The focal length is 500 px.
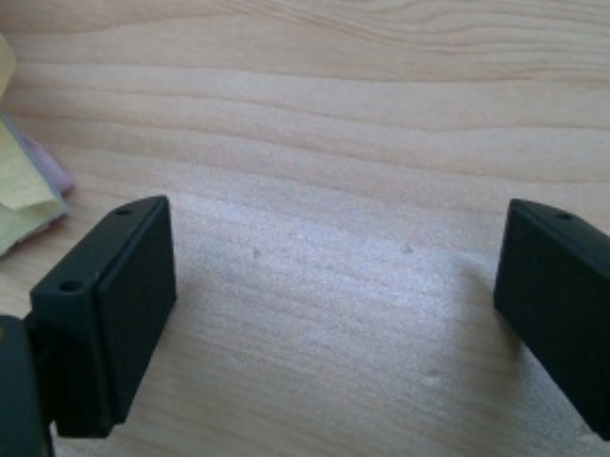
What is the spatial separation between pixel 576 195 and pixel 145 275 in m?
0.098

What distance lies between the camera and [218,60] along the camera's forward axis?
13.4 cm

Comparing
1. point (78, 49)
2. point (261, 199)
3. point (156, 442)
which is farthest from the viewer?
point (78, 49)

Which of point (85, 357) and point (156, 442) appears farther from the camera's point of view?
point (156, 442)

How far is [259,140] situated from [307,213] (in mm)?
23

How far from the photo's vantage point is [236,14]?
0.466 feet

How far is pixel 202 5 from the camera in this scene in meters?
0.143

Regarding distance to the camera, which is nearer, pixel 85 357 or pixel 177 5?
pixel 85 357

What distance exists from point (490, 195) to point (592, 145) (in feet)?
0.105

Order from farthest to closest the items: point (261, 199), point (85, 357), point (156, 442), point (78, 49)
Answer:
point (78, 49) > point (261, 199) > point (156, 442) > point (85, 357)

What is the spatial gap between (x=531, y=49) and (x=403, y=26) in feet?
0.118

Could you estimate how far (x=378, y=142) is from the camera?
0.122 m

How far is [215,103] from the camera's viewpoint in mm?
127

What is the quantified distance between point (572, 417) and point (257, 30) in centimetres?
12.0

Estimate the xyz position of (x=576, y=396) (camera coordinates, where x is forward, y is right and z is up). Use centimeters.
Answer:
(7.2, 3.9, -2.4)

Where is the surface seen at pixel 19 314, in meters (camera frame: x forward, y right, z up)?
(0.101, -0.059, -0.018)

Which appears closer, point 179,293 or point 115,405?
point 115,405

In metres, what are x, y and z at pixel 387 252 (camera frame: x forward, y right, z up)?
(0.109, 0.018, -0.005)

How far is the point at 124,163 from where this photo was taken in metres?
0.118

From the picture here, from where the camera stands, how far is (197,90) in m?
0.129

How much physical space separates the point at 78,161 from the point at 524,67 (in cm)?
11.9

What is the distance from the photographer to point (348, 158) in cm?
12.0

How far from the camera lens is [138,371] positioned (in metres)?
0.073
